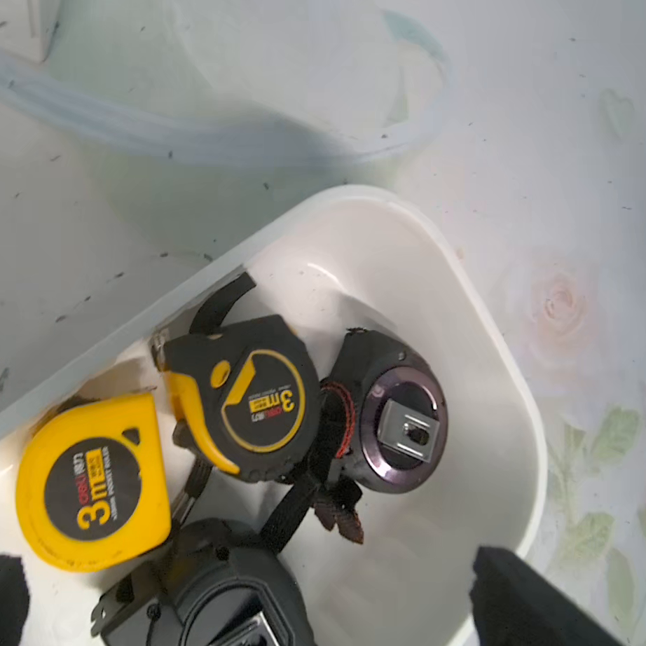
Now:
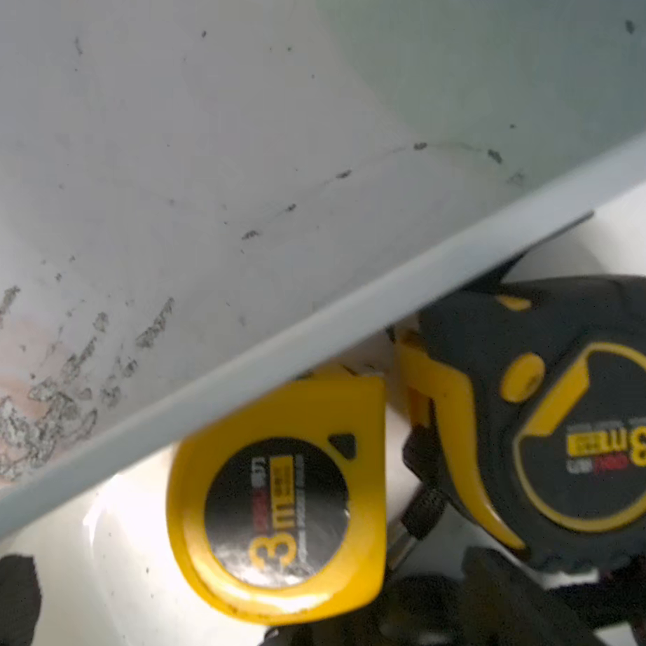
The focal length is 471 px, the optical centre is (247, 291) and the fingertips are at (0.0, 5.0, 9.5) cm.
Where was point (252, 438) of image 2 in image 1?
[72, 442]
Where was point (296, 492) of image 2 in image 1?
[105, 472]
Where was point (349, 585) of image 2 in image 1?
[147, 526]
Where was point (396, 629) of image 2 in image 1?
[184, 549]
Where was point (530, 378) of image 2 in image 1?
[223, 373]
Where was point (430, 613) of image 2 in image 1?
[201, 532]
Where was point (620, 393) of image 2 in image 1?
[271, 374]
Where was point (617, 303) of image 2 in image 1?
[263, 328]
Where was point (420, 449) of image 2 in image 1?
[182, 433]
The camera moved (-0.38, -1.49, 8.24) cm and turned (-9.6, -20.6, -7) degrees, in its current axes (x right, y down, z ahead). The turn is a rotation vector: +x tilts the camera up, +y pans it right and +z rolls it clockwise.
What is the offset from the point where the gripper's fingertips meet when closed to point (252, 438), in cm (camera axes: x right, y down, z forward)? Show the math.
Match in image 1: (72, 442)
Lens distortion: small
Corrected for the turn = (72, 442) rotated by (9.6, 20.6, 7) degrees = (241, 341)
Shift in y = 341 - 438 = -97 px
Pixels from centre = 341 - 291 = 50 px
Depth = (focal length × move down - pixels from centre × move ahead) / shift = (471 × (-1.49) - 50 × 8.24) / (-97) = (-701.79 - 412) / (-97) = -1113.79 / (-97) = 11.5 cm
Right of the camera ≈ 0.1 cm
Down from the camera ≈ 3.3 cm
Offset = (right, down, depth) - fingertips = (0.1, 3.3, 11.5) - (0.0, 5.0, 9.5) = (0.1, -1.7, 2.0) cm
Between the fingers? no
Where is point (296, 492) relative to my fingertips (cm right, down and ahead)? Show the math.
Match in image 1: (105, 472)
Lens distortion: small
Corrected for the turn = (105, 472) rotated by (9.6, 20.6, 7) degrees = (266, 373)
Shift in y = 373 - 492 = -119 px
Pixels from centre = 373 - 291 = 82 px
Depth = (focal length × move down - pixels from centre × move ahead) / shift = (471 × (-1.49) - 82 × 8.24) / (-119) = (-701.79 - 675.68) / (-119) = -1377.47 / (-119) = 11.6 cm
Right of the camera ≈ 1.2 cm
Down from the camera ≈ 4.6 cm
Offset = (right, down, depth) - fingertips = (1.2, 4.6, 11.6) - (0.0, 5.0, 9.5) = (1.2, -0.4, 2.1) cm
Between the fingers? no
